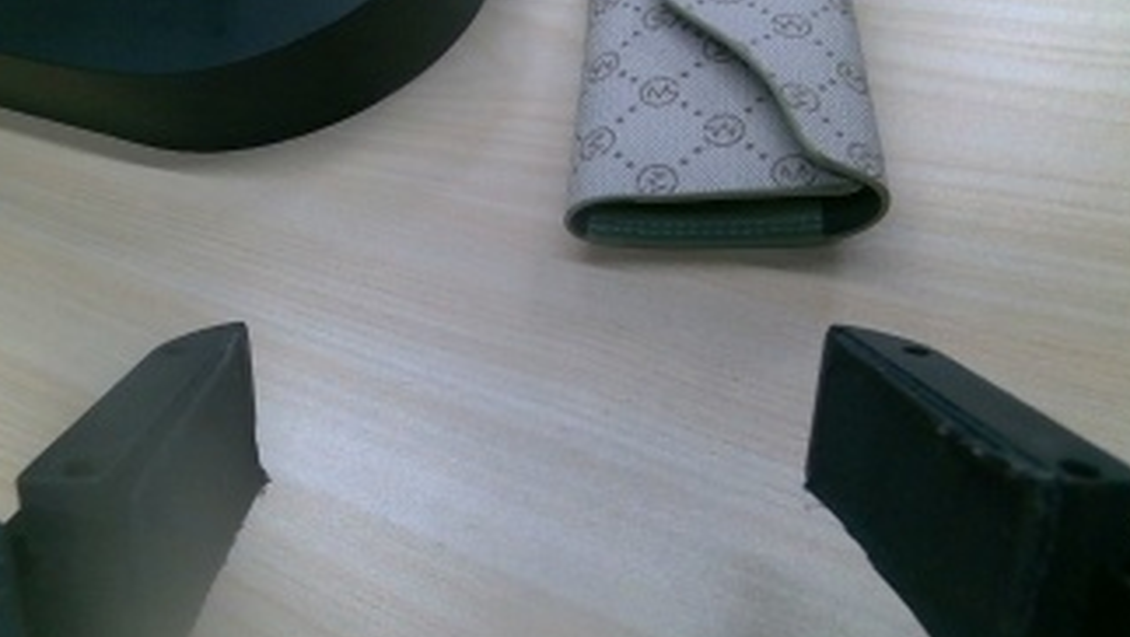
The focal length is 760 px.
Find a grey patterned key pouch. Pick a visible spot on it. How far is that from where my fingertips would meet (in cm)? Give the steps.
Where the fingertips would meet: at (524, 362), depth ~ 11.2 cm
Grey patterned key pouch: at (725, 148), depth ~ 15.9 cm
Ahead = object depth - fingertip depth = 15.9 - 11.2 = 4.7 cm
Right of the fingertips ~ 4.6 cm
Down from the fingertips ~ -4.2 cm
Straight-line distance = sqrt(ahead**2 + right**2 + down**2) = sqrt(4.7**2 + 4.6**2 + (-4.2)**2) = 7.8 cm
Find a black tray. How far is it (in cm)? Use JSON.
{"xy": [173, 22], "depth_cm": 26.1}
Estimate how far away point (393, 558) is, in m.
0.15
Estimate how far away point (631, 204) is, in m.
0.17
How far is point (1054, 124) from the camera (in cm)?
17.0
